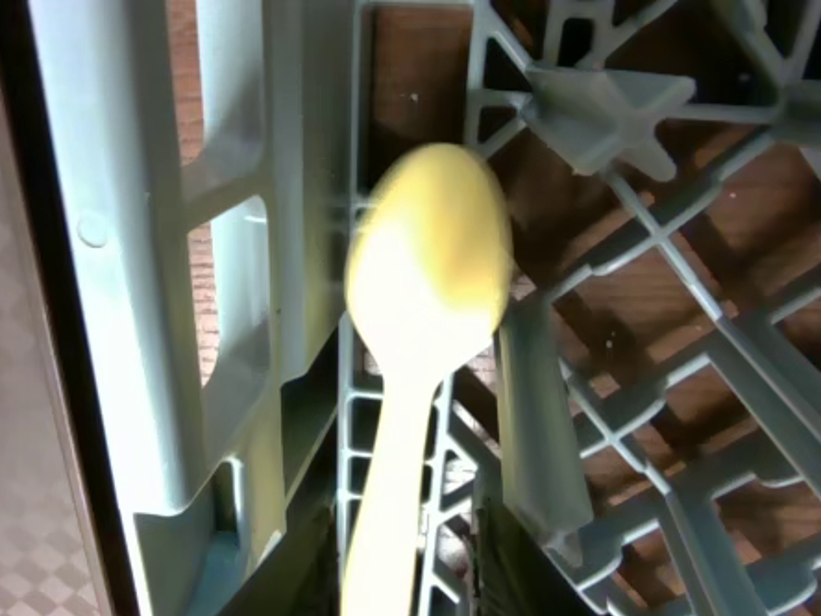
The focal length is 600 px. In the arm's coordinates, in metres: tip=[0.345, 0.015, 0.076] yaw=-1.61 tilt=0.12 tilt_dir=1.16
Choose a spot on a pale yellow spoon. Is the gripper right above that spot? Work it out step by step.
Pale yellow spoon: pixel (429, 246)
Going straight down, the gripper lands at: (428, 337)
Gap right in the picture: about 0.002 m
Gap up in the picture: about 0.038 m
Picture right, in the arm's axes = (cos(yaw), sin(yaw)) = (cos(-1.61), sin(-1.61)) = (-0.039, -0.999)
Picture up, in the arm's axes = (-sin(yaw), cos(yaw)) = (0.999, -0.039)
Move = gap right * picture right + gap up * picture up = 0.002 * (-0.039, -0.999) + 0.038 * (0.999, -0.039) = (0.038, -0.003) m
Goal = tip + move = (0.345, 0.015) + (0.038, -0.003) = (0.383, 0.012) m
Distance to move = sqrt(0.038^2 + (-0.003)^2) = 0.038 m
Lined up (within 0.02 m)? 0.038 >= 0.02, so no
